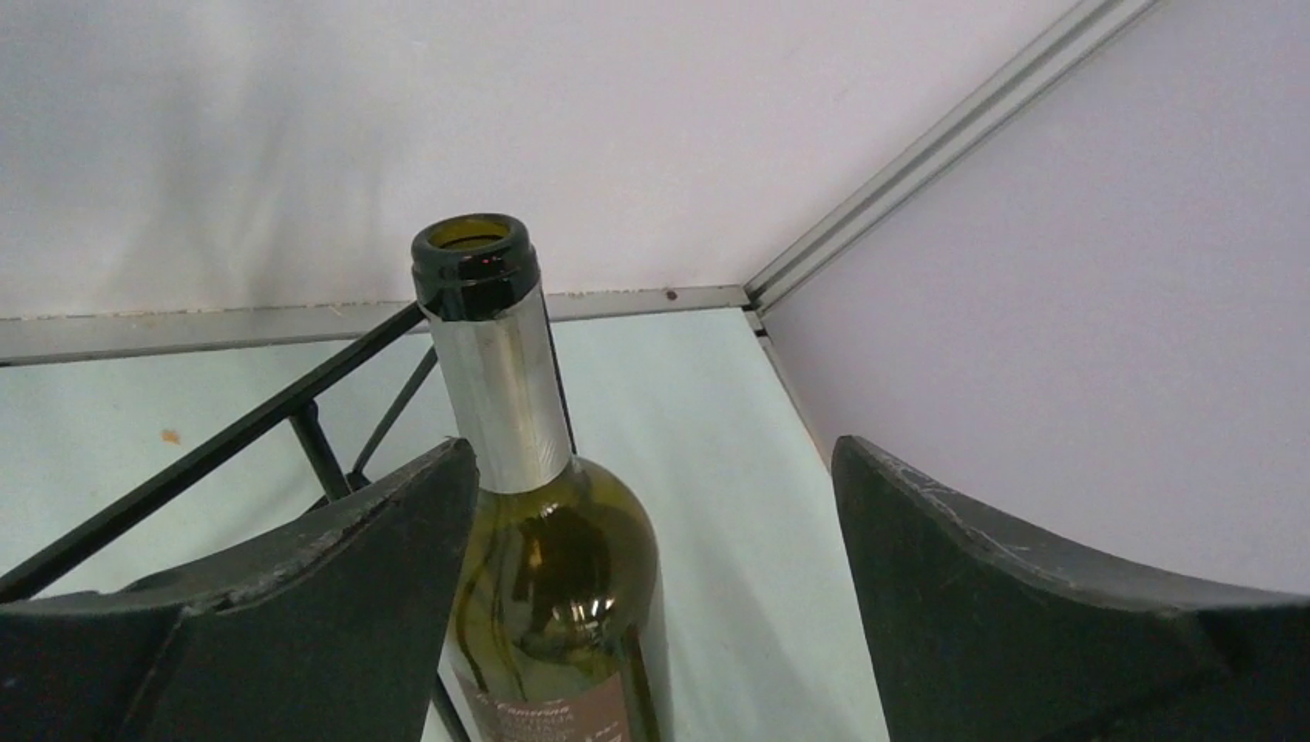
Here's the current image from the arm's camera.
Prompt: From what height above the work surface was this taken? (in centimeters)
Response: ~34.4 centimeters

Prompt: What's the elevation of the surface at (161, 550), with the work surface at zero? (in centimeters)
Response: ~0.0 centimeters

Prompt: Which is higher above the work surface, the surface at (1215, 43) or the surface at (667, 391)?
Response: the surface at (1215, 43)

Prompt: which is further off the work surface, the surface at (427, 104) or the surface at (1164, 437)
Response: the surface at (1164, 437)

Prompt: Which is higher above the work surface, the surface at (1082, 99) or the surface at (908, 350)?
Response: the surface at (1082, 99)

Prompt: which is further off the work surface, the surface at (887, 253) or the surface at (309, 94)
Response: the surface at (309, 94)

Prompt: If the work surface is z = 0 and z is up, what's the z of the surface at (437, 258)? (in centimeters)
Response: ~23.2 centimeters

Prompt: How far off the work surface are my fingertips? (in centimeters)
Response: ~23.6 centimeters

